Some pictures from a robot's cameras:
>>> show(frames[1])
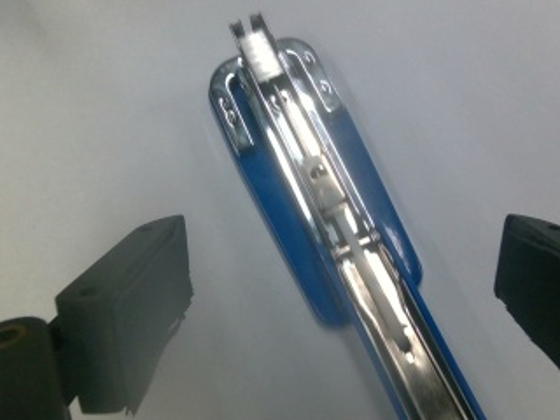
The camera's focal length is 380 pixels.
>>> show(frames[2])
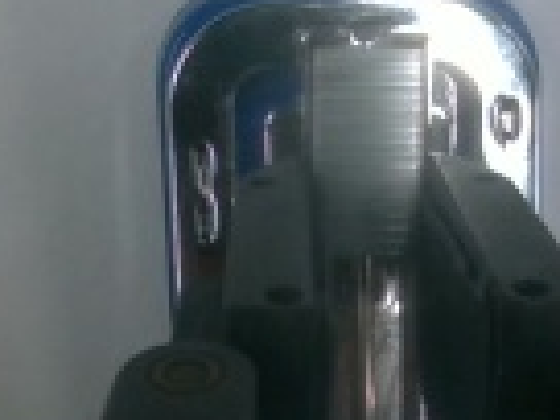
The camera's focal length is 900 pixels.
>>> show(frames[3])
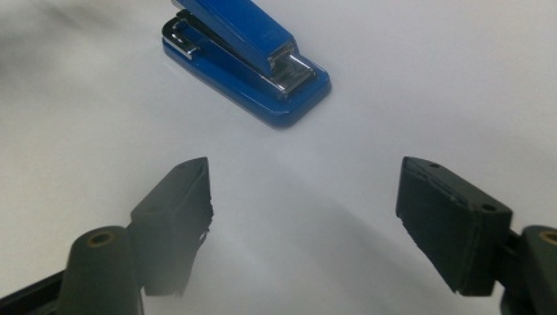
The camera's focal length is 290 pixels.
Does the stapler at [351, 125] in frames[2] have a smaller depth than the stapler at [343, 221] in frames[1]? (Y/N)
Y
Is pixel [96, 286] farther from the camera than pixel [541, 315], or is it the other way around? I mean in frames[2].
pixel [96, 286]
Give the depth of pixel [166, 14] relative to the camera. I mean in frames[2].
14.0 cm
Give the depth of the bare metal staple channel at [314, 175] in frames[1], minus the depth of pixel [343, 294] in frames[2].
4.9 cm
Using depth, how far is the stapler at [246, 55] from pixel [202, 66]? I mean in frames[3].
4.3 cm
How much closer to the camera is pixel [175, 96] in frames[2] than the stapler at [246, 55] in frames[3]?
3.4 cm
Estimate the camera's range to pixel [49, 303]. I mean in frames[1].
17.7 cm
